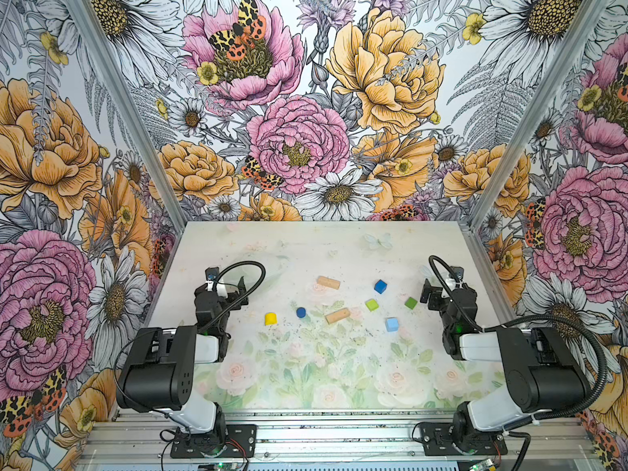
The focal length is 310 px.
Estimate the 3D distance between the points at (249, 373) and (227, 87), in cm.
81.0
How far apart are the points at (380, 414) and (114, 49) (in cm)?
118.0
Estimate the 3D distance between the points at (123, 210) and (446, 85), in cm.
99.7
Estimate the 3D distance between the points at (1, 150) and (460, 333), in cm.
97.8
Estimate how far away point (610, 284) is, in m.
0.712
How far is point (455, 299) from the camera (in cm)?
73.4
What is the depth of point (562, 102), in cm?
84.0
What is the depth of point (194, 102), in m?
0.896
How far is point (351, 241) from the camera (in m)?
1.179
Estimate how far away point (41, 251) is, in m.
0.624
